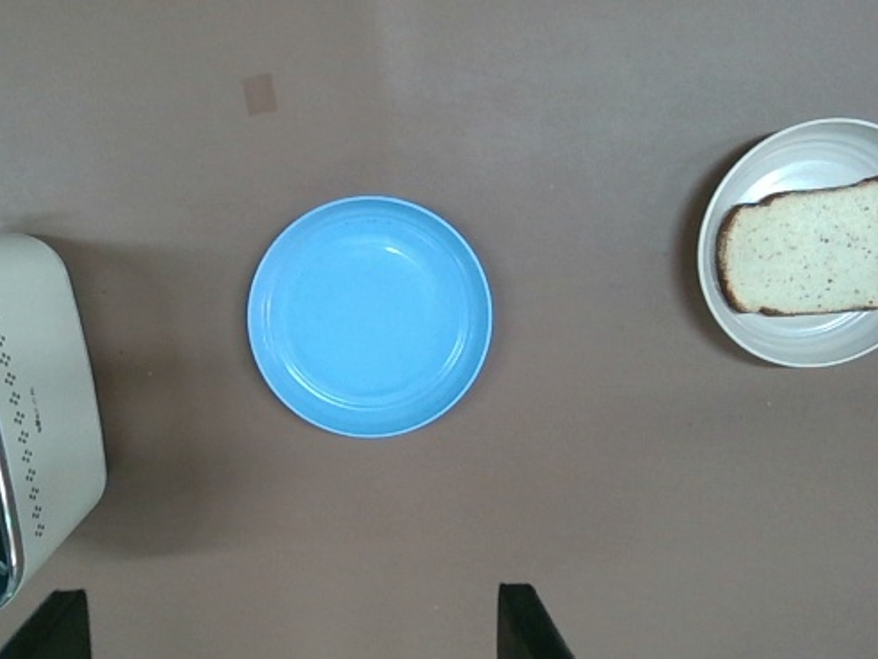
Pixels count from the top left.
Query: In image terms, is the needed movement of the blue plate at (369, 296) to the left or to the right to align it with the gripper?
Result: left
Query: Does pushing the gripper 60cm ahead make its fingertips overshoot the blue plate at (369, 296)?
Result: yes
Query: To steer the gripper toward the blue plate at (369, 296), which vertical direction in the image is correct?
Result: up
